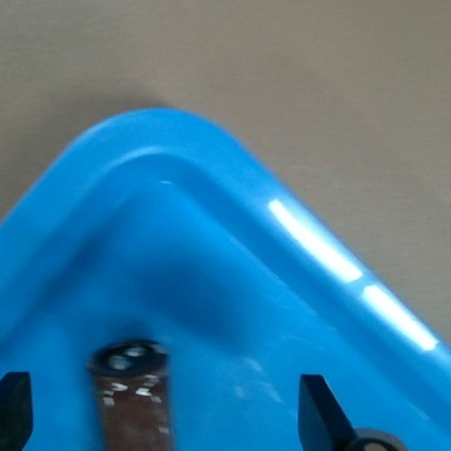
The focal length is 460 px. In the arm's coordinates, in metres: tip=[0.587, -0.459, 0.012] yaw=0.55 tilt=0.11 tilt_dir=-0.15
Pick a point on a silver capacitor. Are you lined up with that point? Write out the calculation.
Silver capacitor: at (134, 426)
Going straight down, the gripper lands at: (165, 399)
Gap right in the image: about -0.011 m
Gap up in the image: about -0.005 m
Image right, in the arm's axes = (cos(yaw), sin(yaw)) = (cos(0.55), sin(0.55)) = (0.853, 0.523)
Image up, in the arm's axes = (-sin(yaw), cos(yaw)) = (-0.523, 0.853)
Move = gap right * image right + gap up * image up = -0.011 * (0.853, 0.523) + (-0.005) * (-0.523, 0.853) = (-0.007, -0.010) m
New position = tip + move = (0.587, -0.459) + (-0.007, -0.010) = (0.580, -0.469) m
Distance to move = sqrt((-0.007)^2 + (-0.010)^2) = 0.012 m
Lined up (within 0.02 m)? 0.012 < 0.02, so yes
